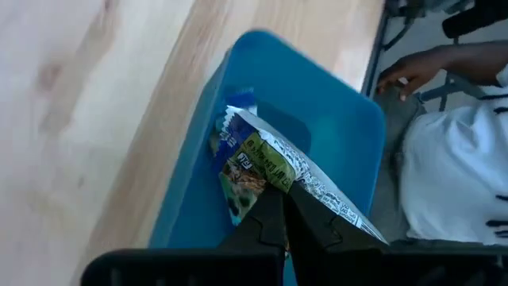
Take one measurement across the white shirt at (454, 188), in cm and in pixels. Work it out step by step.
Physical size ≈ 29.1 cm
Edges: (454, 110), (454, 240)
Size in the image = 240 − 110 = 130 px
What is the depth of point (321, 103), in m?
0.207
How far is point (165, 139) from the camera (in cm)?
18.6
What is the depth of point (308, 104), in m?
0.217
